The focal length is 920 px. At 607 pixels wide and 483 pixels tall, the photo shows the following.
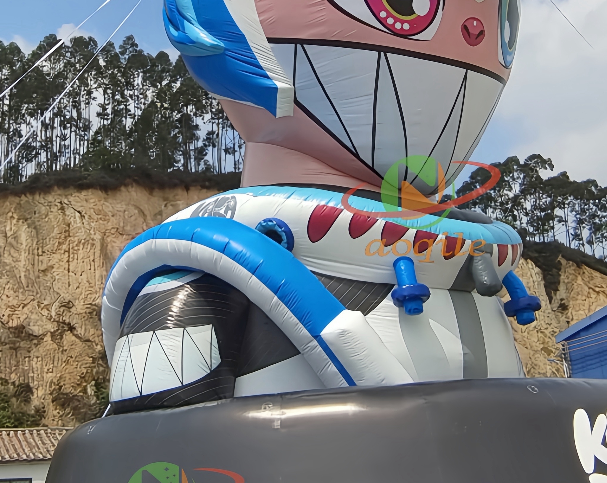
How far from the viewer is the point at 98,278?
3023 cm

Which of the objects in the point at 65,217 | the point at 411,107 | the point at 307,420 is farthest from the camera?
the point at 65,217

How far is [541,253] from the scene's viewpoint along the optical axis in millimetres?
36064

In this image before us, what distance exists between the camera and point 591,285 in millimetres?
36056

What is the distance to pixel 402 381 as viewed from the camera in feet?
22.8

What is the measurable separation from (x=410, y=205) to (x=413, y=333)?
1.29m

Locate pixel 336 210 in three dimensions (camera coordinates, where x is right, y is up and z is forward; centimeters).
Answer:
(27, 26, 727)

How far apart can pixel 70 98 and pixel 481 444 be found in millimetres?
36125

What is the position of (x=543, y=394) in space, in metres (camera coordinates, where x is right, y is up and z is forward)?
(1.72, -1.07, 6.65)

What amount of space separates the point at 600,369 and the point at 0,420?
1679 cm

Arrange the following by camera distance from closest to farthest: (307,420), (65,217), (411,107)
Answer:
1. (307,420)
2. (411,107)
3. (65,217)

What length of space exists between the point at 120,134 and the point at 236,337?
3216 centimetres

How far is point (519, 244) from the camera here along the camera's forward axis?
825 cm

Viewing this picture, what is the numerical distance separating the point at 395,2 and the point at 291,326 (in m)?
2.81

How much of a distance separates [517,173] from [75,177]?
2583 centimetres

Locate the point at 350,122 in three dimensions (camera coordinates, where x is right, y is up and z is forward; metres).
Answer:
(0.40, 1.01, 7.73)

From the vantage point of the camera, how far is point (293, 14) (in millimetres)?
7518

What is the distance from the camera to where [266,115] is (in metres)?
7.90

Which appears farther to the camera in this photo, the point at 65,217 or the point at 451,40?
the point at 65,217

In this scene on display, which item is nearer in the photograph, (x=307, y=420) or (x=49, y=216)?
(x=307, y=420)

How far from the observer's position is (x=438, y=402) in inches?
250

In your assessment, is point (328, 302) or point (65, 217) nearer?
point (328, 302)

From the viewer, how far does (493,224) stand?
314 inches
